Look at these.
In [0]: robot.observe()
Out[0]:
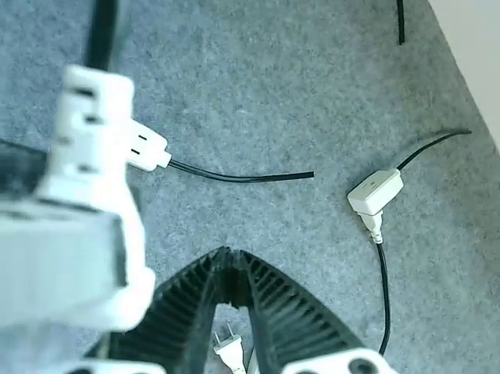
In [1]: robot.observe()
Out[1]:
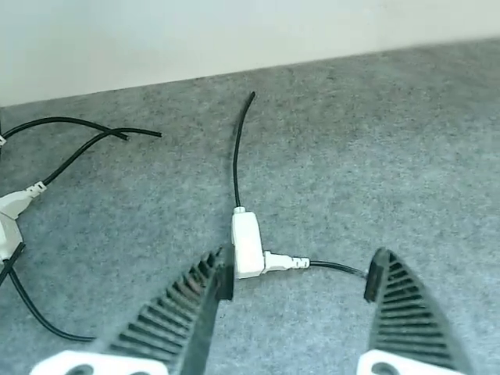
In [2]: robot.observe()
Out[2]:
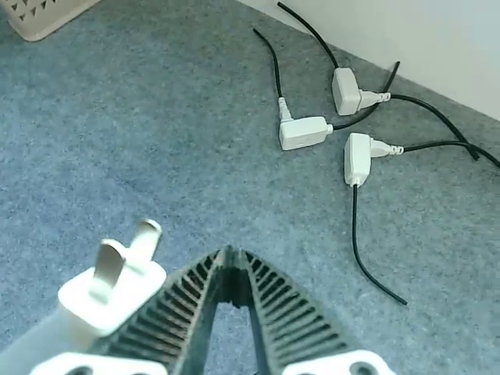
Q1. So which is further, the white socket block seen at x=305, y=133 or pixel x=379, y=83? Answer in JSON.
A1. {"result": "pixel x=379, y=83"}

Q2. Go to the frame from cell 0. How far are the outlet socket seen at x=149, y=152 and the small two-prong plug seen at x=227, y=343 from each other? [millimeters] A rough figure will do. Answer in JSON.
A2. {"result_mm": 174}

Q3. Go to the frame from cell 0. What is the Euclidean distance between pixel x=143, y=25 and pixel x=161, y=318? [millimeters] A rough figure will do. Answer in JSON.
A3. {"result_mm": 257}

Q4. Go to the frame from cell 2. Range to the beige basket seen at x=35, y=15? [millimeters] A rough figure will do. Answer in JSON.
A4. {"result_mm": 456}

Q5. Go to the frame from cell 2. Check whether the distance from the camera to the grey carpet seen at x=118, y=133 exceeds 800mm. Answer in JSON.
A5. {"result": false}

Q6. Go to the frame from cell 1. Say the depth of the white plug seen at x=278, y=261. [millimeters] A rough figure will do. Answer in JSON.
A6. {"result_mm": 282}

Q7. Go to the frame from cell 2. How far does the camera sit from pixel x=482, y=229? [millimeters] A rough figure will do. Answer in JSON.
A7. {"result_mm": 354}

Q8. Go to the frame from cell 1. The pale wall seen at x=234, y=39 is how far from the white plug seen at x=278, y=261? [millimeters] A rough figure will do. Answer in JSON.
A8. {"result_mm": 215}

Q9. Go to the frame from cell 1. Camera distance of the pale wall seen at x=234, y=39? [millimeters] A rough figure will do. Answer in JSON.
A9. {"result_mm": 342}

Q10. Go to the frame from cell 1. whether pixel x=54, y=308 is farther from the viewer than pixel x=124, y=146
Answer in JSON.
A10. {"result": false}

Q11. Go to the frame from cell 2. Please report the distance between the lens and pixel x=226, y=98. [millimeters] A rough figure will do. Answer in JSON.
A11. {"result_mm": 426}

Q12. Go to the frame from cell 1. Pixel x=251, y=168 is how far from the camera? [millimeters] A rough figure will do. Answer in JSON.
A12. {"result_mm": 332}

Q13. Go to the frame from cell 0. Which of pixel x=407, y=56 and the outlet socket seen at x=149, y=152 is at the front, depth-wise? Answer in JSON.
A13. {"result": "outlet socket seen at x=149, y=152"}

